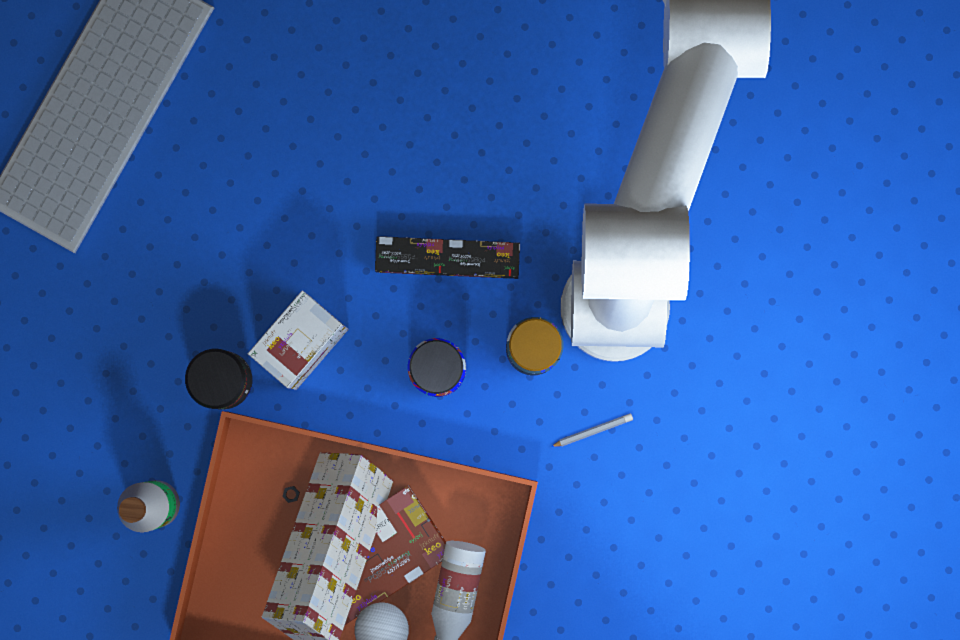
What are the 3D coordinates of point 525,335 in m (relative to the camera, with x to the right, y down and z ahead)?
(0.055, 0.019, 3.136)

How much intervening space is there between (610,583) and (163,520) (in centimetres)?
57.0

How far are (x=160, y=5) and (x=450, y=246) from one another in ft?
1.57

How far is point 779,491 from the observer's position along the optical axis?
327.9 cm

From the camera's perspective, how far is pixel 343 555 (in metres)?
3.16

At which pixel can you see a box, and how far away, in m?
[298,341], 3.128 m

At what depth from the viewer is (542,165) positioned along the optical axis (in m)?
3.30

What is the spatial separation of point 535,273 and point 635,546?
14.46 inches

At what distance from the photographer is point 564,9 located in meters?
3.30

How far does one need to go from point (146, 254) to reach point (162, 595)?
43.1 centimetres

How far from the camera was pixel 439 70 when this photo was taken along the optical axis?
3.30 metres

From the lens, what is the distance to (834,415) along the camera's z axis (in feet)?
10.77

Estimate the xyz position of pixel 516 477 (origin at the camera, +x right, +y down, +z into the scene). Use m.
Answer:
(0.045, 0.194, 3.205)

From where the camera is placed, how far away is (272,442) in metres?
3.28

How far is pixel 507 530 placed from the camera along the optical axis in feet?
10.74
